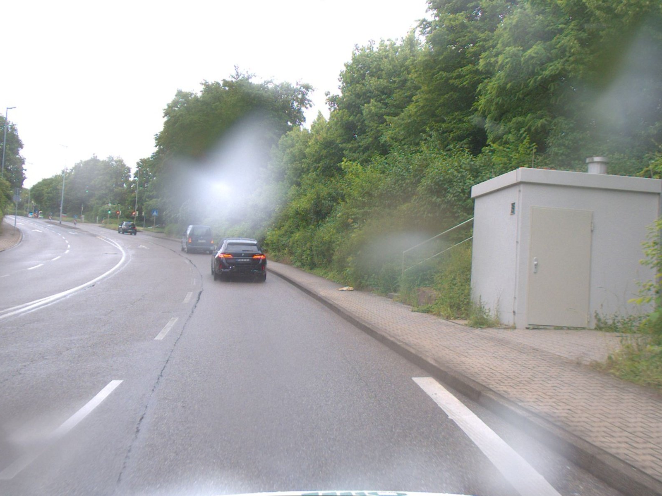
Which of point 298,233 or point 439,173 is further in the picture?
point 298,233

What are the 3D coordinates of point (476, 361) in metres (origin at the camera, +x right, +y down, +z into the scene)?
(1.77, 1.32, 8.17)

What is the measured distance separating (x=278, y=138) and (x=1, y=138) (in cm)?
2599

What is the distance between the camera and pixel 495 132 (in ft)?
71.8

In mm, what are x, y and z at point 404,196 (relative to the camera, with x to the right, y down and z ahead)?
(2562, -1722, 23349)

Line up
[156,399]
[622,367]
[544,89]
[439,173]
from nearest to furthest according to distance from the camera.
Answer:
[156,399] → [622,367] → [439,173] → [544,89]

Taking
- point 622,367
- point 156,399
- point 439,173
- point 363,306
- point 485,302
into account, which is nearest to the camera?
point 156,399

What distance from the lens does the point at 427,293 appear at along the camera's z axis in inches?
604

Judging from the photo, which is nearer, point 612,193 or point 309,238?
point 612,193

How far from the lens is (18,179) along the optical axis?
199ft

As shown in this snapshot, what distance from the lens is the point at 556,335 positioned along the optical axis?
420 inches

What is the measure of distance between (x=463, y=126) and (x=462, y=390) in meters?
21.1

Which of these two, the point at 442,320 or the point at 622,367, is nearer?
the point at 622,367

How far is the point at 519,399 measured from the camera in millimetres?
6098

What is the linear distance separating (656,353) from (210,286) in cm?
1651

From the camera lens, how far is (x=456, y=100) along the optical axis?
30.4 m

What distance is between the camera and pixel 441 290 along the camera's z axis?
47.7 feet

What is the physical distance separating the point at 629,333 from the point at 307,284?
47.6 feet

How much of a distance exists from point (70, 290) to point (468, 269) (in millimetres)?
11118

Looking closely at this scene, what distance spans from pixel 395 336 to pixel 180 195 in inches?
2762

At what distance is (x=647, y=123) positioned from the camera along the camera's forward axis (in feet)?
60.7

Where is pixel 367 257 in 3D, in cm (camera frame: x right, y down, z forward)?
(113, 27, 2068)

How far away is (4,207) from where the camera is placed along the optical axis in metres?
50.8
